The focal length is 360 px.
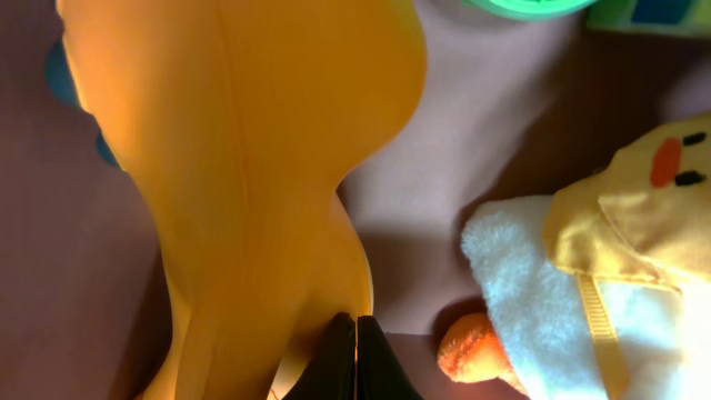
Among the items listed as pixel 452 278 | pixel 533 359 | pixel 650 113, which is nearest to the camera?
pixel 533 359

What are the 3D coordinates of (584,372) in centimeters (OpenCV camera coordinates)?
(5.2, 3.9, 8.2)

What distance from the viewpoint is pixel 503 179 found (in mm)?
127

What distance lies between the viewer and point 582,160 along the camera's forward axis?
12.3 cm

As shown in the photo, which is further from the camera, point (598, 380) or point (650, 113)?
point (650, 113)

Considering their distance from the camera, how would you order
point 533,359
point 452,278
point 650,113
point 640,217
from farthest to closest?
1. point 452,278
2. point 650,113
3. point 533,359
4. point 640,217

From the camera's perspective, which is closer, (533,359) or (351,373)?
(351,373)

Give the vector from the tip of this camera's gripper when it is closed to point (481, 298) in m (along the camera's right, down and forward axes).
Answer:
(0.053, 0.006, 0.054)

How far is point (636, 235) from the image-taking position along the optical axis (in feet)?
0.223

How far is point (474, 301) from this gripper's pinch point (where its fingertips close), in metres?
0.075

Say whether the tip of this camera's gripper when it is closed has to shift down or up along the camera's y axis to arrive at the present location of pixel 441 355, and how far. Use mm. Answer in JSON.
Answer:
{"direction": "down", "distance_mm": 28}

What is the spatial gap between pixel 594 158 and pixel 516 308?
6.3 centimetres

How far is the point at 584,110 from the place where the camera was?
11.6cm

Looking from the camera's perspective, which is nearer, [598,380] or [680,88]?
[598,380]

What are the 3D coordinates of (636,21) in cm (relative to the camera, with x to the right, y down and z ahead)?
(6.6, -4.2, 8.4)

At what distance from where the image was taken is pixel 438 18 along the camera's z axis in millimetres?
105

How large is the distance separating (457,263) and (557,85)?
0.072 metres

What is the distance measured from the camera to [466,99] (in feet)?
0.381

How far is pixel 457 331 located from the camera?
14.3 centimetres

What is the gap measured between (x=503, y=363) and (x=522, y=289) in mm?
46

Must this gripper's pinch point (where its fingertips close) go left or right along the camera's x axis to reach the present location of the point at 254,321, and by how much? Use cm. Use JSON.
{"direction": "left", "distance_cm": 2.3}

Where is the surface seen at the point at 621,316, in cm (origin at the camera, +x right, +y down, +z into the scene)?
(5.5, 2.4, 7.4)

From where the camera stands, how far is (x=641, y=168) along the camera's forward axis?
0.070m

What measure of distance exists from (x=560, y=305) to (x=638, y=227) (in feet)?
0.091

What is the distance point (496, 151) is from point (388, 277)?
0.210 feet

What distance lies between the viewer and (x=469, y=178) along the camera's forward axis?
0.128m
